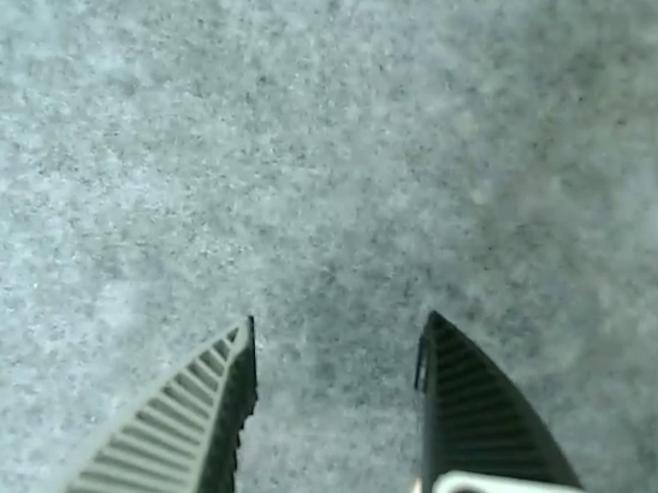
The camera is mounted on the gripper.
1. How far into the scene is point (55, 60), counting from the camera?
13 centimeters
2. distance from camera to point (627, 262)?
14 centimeters
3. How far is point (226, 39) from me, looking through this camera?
13 centimeters
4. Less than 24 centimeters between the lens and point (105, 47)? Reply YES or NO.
YES
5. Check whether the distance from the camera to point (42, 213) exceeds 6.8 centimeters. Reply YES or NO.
YES
